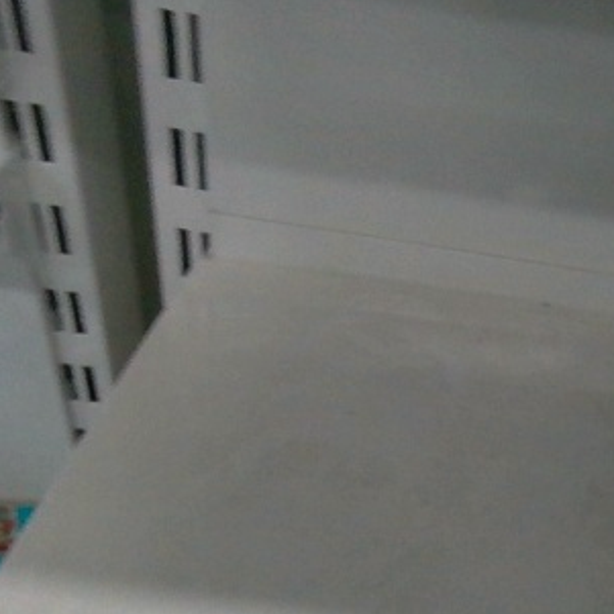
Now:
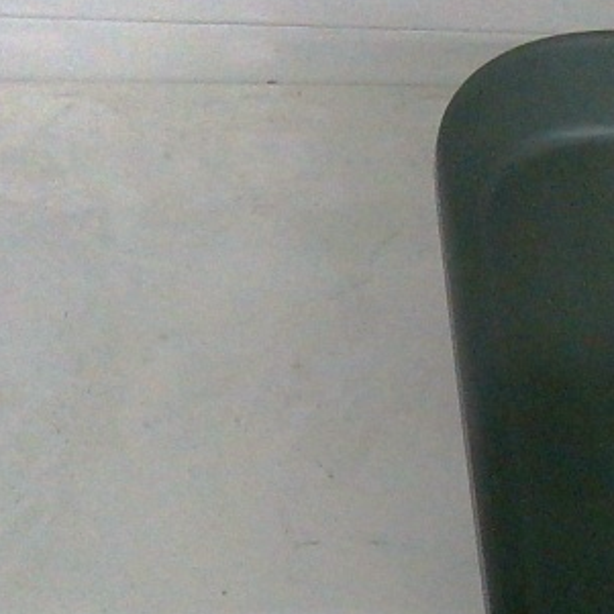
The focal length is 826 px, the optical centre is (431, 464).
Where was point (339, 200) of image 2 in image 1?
[606, 387]
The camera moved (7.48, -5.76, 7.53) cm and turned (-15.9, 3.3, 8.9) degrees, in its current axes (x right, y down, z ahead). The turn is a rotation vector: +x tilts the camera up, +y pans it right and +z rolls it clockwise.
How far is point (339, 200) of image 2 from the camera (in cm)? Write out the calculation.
Match in image 1: (606, 387)
Lens distortion: small
Corrected for the turn = (606, 387) rotated by (15.9, -3.3, -8.9) degrees = (534, 121)
Parallax in x = 534 - 339 = 195 px
Pixels from centre = 534 - 431 = 103 px
Depth = (focal length × move right - pixels from centre × move ahead) / parallax = (826 × 7.48 - 103 × 7.53) / 195 = (6178.48 - 775.59) / 195 = 5402.89 / 195 = 27.7 cm
